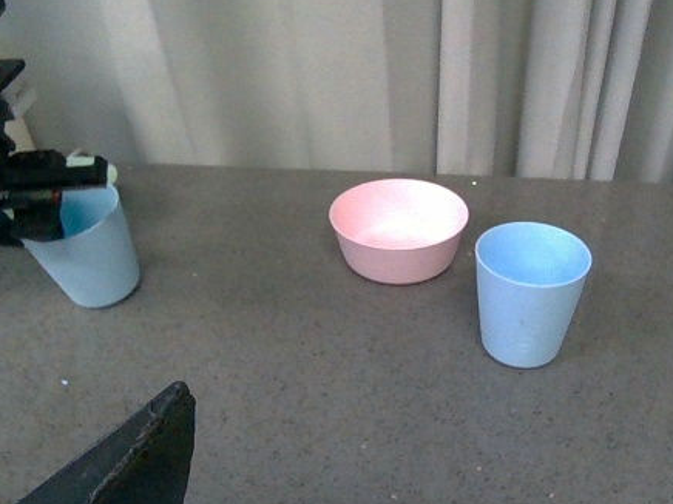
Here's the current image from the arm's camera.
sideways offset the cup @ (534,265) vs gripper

Right 9.4 cm

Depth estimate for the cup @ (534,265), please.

45.7 cm

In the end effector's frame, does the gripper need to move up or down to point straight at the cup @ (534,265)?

Down

